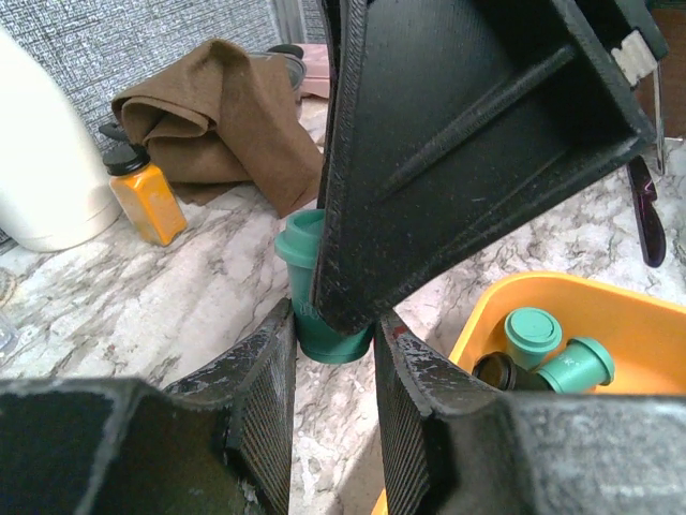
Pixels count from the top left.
Tell me how far it is between the shallow orange plastic storage basket at (x=641, y=329) and the small orange bottle at (x=139, y=185). I need it in mm. Roughly is fine. 442 millimeters.
From this photo, how wide is the small orange bottle at (x=139, y=185) (mm)? Roughly is fine. 53 millimeters.
What's the depth of the shallow orange plastic storage basket at (x=641, y=329) in this frame (mm)? Roughly is fine. 274 millimeters.
Tell me the distance from the viewpoint to the small orange bottle at (x=139, y=185). I need it in mm. Roughly is fine. 418 millimeters.
Sanity check: how long is the small orange bottle at (x=139, y=185) really (mm)? Roughly is fine. 111 millimeters.
what depth is the brown cloth at (x=215, y=118) at
I need it in mm. Roughly is fine. 424 millimeters.
